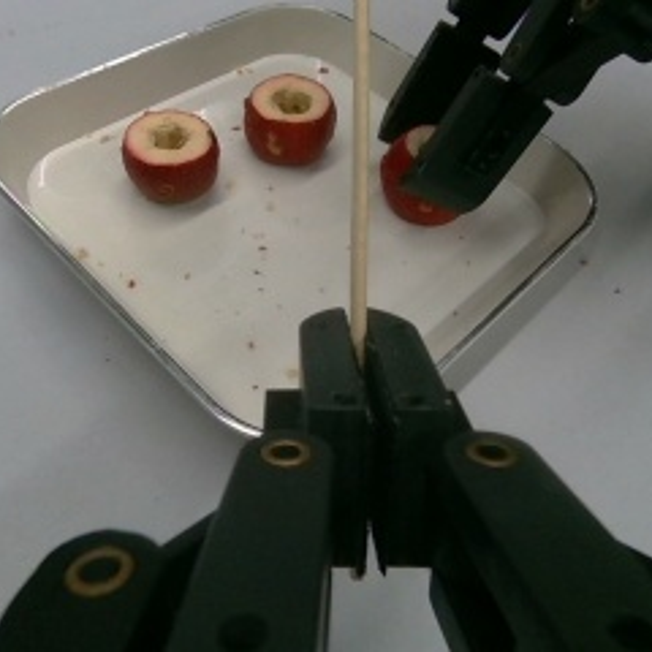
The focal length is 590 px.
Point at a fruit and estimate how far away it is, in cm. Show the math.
Position in the image: (289, 104)
Endpoints: (245, 119), (335, 119)
Span in pixels = 335 - 245 = 90 px
True span ≈ 2.9 cm
Depth = focal length · true span / span in pixels = 590 · 2.9 / 90 = 19.0 cm
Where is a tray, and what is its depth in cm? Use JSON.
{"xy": [213, 270], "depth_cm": 17.2}
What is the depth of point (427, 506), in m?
0.07
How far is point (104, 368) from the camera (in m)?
0.15
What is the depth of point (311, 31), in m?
0.24
